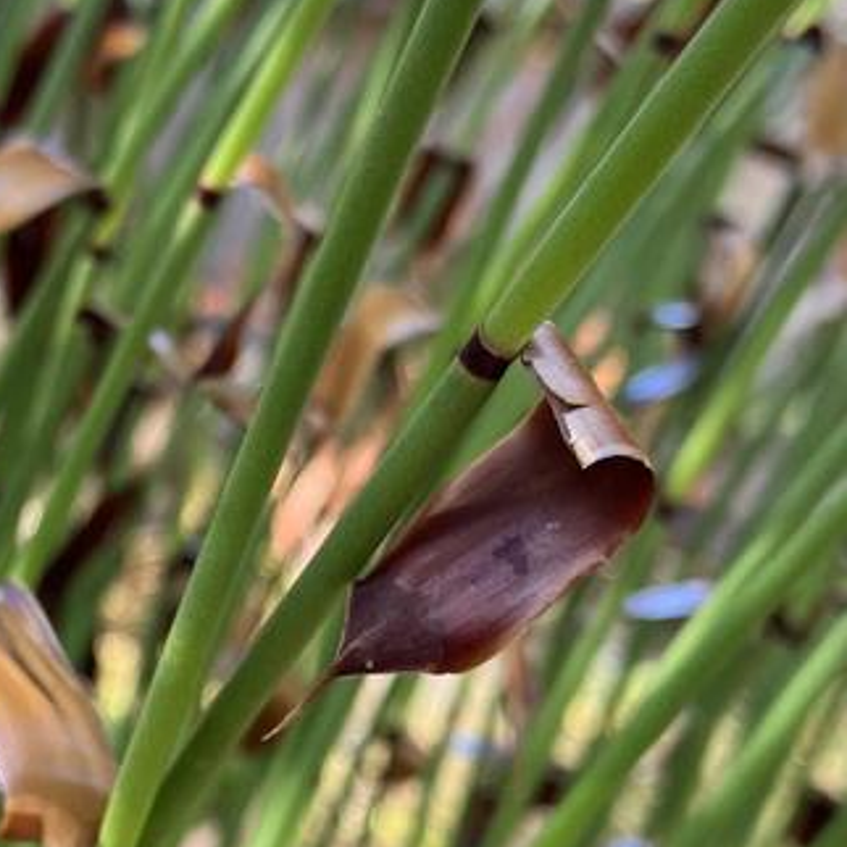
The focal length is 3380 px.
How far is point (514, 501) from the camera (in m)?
0.256
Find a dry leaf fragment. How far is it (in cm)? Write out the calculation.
Pixel: (503, 532)
Edges: (348, 674), (614, 411)
Span in the image = √((614 − 348)² + (674 − 411)²) = 374 px
Actual span ≈ 2.8 cm
Depth = focal length × actual span ÷ span in the image = 3380 × 2.8 ÷ 374 = 25.3 cm
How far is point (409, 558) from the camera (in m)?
0.255
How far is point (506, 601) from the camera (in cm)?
25.3
